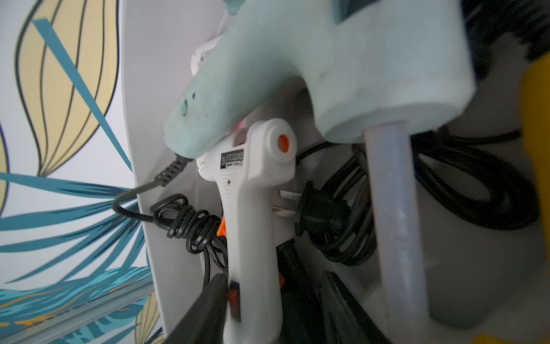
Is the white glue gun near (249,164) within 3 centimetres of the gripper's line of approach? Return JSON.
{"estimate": false}

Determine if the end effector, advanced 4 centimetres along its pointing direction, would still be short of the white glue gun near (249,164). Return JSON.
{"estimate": false}

